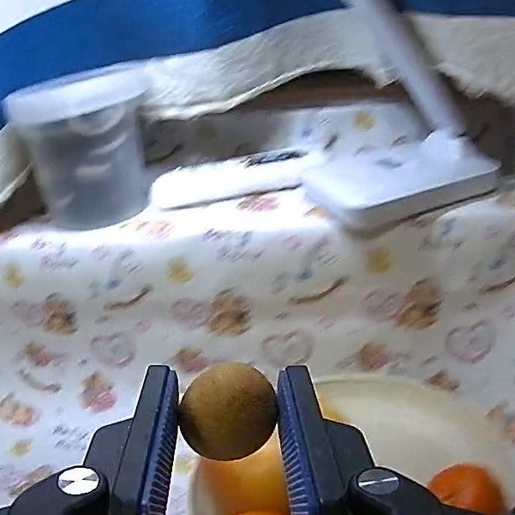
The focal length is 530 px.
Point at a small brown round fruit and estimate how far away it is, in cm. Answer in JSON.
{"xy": [229, 415], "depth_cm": 11.2}
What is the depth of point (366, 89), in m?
0.409
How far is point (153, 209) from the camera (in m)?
0.394
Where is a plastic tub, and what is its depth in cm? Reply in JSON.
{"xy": [77, 124], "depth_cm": 33.7}
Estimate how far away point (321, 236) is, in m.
0.332
